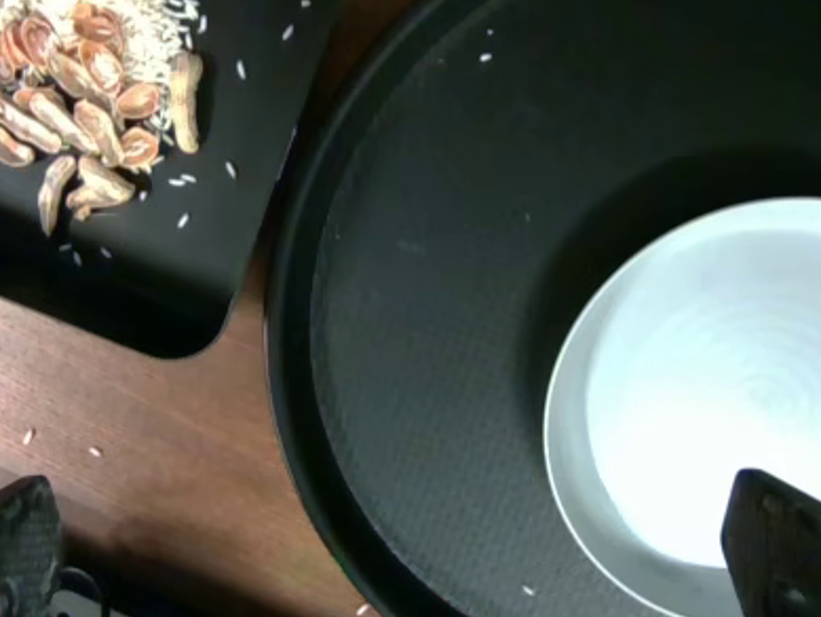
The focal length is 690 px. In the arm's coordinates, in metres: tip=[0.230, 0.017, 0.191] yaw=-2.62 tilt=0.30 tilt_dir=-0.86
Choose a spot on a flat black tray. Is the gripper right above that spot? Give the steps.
Flat black tray: pixel (250, 203)
Where the gripper would land: (424, 272)
Offset right in the picture ≈ -0.075 m
Offset up in the picture ≈ 0.028 m
Picture right, in the arm's axes = (cos(yaw), sin(yaw)) = (cos(-2.62), sin(-2.62)) = (-0.867, -0.498)
Picture up, in the arm's axes = (-sin(yaw), cos(yaw)) = (0.498, -0.867)
Move = offset right · picture right + offset up · picture up = -0.075 · (-0.867, -0.498) + 0.028 · (0.498, -0.867) = (0.079, 0.013) m
Target = tip + move = (0.230, 0.017) + (0.079, 0.013) = (0.309, 0.030) m
Length of the move = √(0.079² + 0.013²) = 0.080 m
Lined up (within 0.02 m)? 0.080 ≥ 0.02, so no
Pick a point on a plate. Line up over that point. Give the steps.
Plate: pixel (788, 413)
Where the gripper would land: (424, 272)
Offset right in the picture ≈ 0.158 m
Offset up in the picture ≈ -0.058 m
Picture right, in the arm's axes = (cos(yaw), sin(yaw)) = (cos(-2.62), sin(-2.62)) = (-0.867, -0.498)
Picture up, in the arm's axes = (-sin(yaw), cos(yaw)) = (0.498, -0.867)
Move = offset right · picture right + offset up · picture up = 0.158 · (-0.867, -0.498) + (-0.058) · (0.498, -0.867) = (-0.166, -0.028) m
Target = tip + move = (0.230, 0.017) + (-0.166, -0.028) = (0.064, -0.011) m
Length of the move = √((-0.166)² + (-0.028)²) = 0.168 m
Lined up before the move (within 0.02 m)? 0.168 ≥ 0.02, so no
